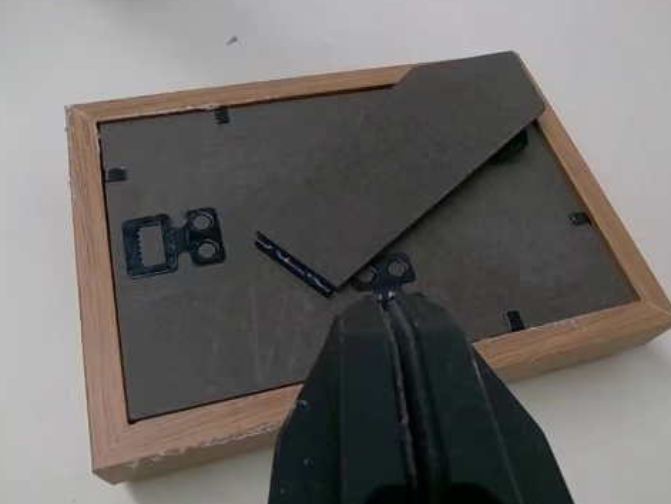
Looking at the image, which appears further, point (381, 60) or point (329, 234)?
point (381, 60)

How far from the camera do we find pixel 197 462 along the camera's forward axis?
14.5cm

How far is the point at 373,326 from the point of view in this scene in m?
0.080

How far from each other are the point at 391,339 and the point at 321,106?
134 millimetres

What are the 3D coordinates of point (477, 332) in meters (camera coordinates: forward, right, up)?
(0.160, 0.041, -0.023)

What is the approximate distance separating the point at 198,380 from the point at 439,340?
83mm

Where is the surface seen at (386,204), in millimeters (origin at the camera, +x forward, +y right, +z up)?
(173, 16, 15)

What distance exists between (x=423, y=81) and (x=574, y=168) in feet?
0.202

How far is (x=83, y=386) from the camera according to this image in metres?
0.157

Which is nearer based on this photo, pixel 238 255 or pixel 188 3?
pixel 238 255

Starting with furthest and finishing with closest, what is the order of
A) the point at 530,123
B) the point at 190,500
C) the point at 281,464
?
the point at 530,123
the point at 190,500
the point at 281,464

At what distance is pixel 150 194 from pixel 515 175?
0.120 metres

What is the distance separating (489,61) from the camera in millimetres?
213

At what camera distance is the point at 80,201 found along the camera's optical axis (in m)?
0.162

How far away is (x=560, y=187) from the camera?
19.3cm

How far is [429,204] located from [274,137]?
55 mm

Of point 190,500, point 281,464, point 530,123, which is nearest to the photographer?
point 281,464

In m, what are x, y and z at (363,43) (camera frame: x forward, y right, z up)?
(0.255, 0.013, 0.095)

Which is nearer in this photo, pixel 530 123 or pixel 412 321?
pixel 412 321

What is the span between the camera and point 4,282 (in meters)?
0.174

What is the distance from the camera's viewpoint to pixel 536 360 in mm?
161

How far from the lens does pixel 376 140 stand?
0.187 metres
